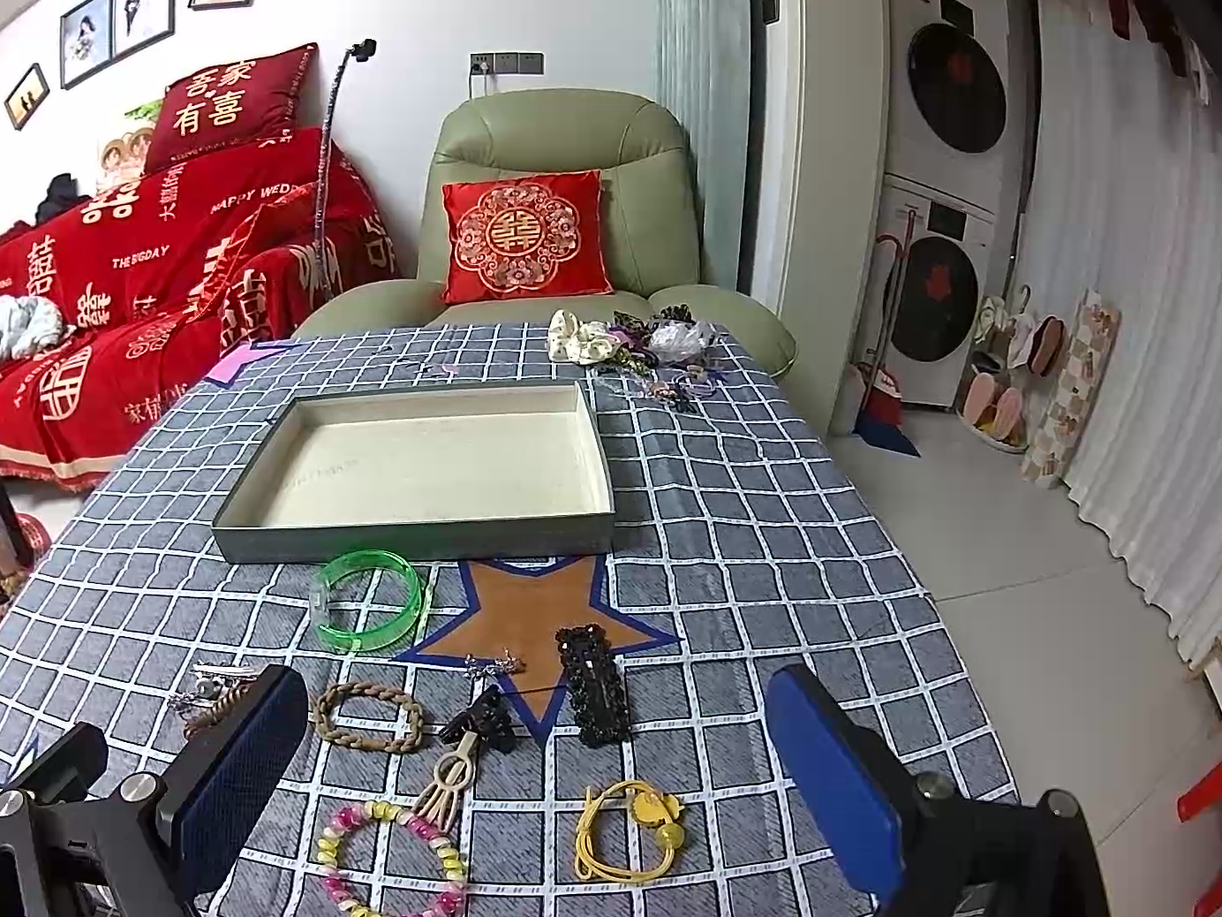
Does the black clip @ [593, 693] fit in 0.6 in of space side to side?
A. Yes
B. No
B.
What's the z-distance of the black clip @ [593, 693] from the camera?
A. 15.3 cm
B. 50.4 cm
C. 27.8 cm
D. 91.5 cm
C.
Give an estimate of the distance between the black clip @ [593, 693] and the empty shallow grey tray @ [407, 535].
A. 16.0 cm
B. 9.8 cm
A.
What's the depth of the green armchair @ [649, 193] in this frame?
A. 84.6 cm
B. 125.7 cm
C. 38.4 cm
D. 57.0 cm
B.
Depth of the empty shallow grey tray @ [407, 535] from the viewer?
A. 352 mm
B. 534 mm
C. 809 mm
A.
